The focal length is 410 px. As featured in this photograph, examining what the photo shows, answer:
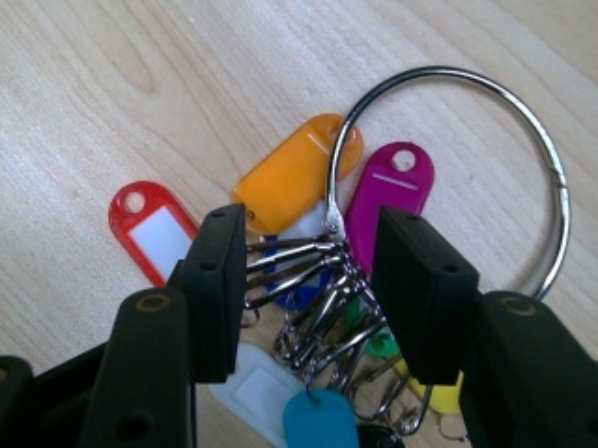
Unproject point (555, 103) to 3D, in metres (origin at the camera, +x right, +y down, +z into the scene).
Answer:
(0.090, -0.042, 0.146)

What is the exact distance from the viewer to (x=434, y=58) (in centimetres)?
14.0

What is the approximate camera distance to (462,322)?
0.245 ft

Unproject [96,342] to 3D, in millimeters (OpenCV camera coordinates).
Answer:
(-65, 38, 126)

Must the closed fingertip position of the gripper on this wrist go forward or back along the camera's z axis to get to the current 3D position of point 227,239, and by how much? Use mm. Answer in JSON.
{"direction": "back", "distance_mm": 30}

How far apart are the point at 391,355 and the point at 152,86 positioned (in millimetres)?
115

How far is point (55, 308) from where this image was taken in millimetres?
124

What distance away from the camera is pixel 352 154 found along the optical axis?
0.13 metres

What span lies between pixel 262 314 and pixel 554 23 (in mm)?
142

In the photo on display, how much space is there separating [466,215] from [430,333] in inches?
3.06

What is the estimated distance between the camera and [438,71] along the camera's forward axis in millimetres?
138

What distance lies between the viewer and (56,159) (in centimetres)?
12.4

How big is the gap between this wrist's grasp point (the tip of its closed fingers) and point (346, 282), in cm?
2.0

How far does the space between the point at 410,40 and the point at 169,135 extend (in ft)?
0.28

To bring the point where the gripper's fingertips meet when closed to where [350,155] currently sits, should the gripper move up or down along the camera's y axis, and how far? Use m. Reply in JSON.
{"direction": "up", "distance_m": 0.028}

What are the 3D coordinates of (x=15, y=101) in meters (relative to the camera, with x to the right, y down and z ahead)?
(-0.089, -0.039, 0.122)

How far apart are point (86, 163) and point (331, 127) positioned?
0.259ft

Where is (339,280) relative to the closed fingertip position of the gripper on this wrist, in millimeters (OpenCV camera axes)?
(9, 11, 12)

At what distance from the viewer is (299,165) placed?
129 mm

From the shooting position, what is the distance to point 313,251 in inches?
4.88

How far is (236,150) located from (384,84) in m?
0.05

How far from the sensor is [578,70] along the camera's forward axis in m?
0.15
